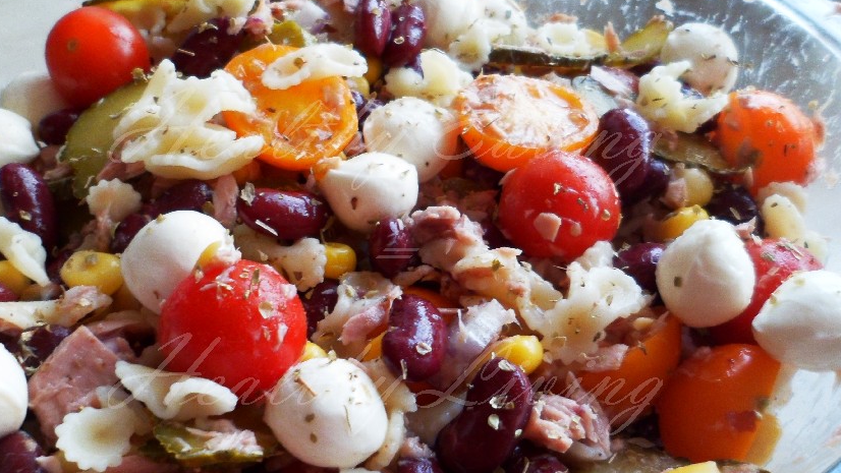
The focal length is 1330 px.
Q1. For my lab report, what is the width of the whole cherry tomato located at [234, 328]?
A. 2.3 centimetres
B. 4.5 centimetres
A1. A

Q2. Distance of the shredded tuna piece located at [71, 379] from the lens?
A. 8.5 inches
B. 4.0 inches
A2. A

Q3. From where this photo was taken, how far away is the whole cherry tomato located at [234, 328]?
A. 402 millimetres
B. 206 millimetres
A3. B

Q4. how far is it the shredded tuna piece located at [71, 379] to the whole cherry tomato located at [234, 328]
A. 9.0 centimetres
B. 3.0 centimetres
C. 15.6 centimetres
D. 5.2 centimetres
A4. B

